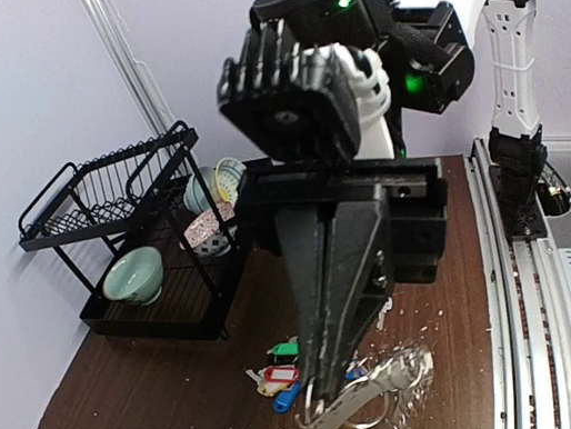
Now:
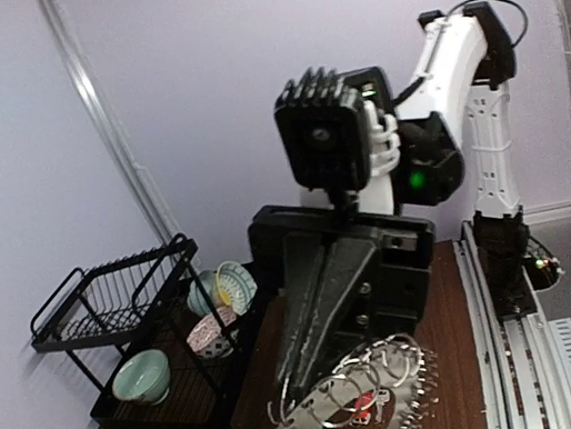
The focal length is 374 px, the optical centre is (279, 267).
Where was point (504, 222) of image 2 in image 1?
[522, 143]
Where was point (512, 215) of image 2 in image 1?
[530, 136]
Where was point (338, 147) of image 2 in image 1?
moved
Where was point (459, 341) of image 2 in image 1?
[466, 256]
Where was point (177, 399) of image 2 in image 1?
[170, 298]
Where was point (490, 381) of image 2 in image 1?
[496, 301]
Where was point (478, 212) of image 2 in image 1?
[494, 129]
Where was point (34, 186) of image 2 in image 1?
[26, 80]
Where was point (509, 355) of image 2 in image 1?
[516, 276]
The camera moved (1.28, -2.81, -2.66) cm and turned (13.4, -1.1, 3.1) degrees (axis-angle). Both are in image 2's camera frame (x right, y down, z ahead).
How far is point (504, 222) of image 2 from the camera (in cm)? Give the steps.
Match in image 1: (522, 143)
Lens distortion: too large to triangulate
Estimated depth ≈ 47.9 cm
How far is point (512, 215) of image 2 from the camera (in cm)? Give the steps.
Match in image 1: (530, 136)
Lens distortion: too large to triangulate
Estimated depth ≈ 47.0 cm
